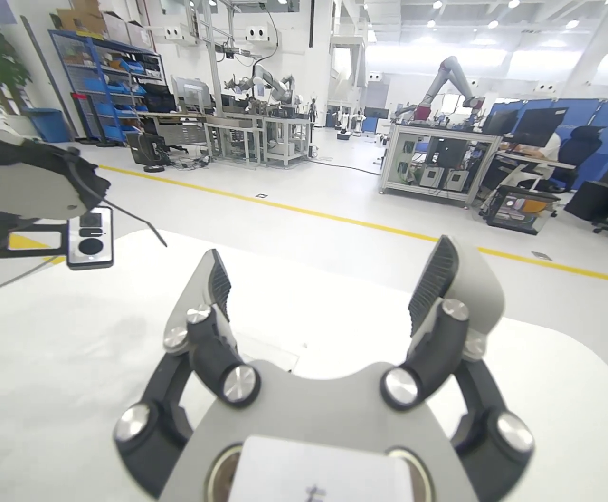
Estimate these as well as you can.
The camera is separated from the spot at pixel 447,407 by 0.28 m.
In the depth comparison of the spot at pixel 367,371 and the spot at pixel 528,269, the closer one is the spot at pixel 367,371.
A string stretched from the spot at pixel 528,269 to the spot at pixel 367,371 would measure 2.46 m.
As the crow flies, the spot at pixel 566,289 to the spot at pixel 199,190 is 3.63 m.
